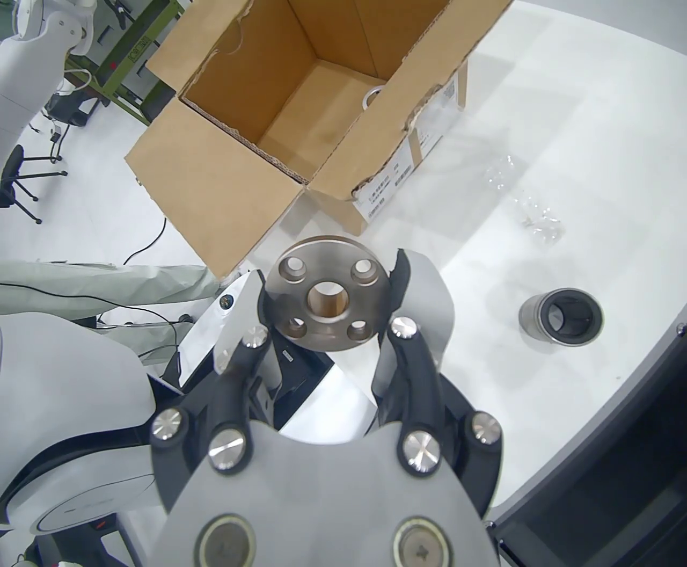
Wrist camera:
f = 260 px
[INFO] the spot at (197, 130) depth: 31.7 cm
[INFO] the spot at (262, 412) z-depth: 7.6 cm
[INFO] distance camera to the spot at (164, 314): 137.4 cm
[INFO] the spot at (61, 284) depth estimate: 58.9 cm
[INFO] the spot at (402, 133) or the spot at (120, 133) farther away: The spot at (120, 133)
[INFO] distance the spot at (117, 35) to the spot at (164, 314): 162.5 cm
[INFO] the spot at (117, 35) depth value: 130.2 cm
